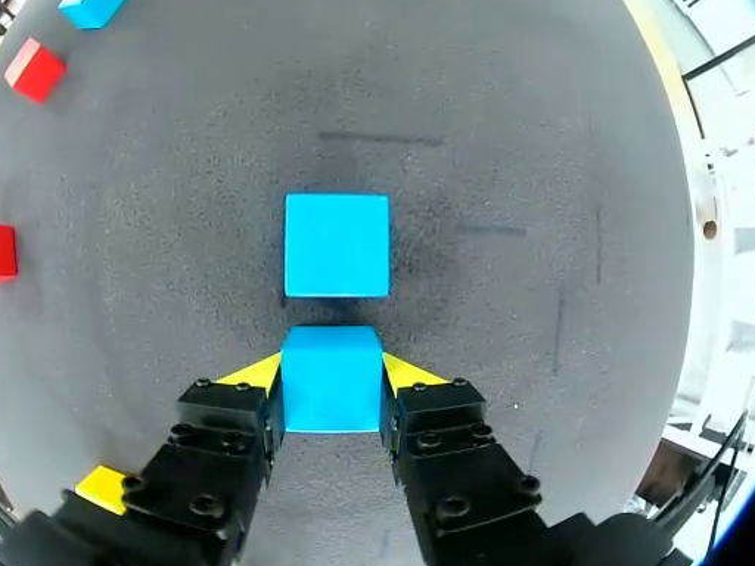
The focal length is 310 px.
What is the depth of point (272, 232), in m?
0.116
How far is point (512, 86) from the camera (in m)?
0.127
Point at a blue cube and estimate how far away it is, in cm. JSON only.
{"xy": [335, 232], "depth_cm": 8.8}
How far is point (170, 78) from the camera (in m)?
0.117
